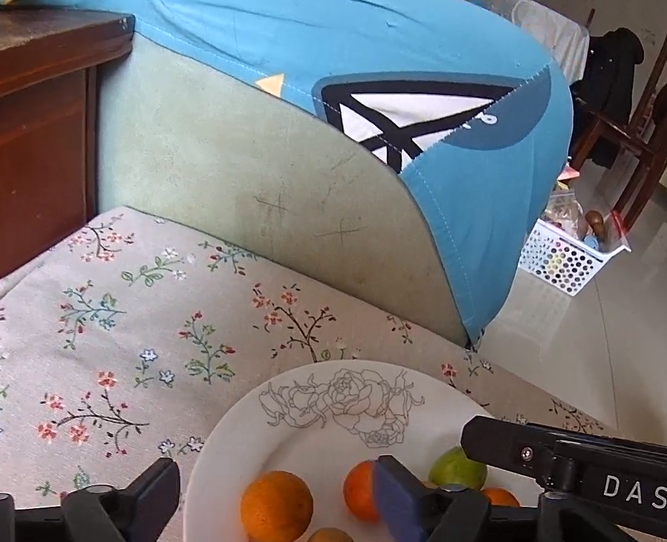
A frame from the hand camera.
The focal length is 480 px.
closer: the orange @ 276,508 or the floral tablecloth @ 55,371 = orange
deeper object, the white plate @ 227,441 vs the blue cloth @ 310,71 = blue cloth
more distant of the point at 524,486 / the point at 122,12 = point at 122,12
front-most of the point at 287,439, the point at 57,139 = point at 287,439
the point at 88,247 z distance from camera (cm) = 31
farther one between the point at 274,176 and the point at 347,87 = point at 274,176
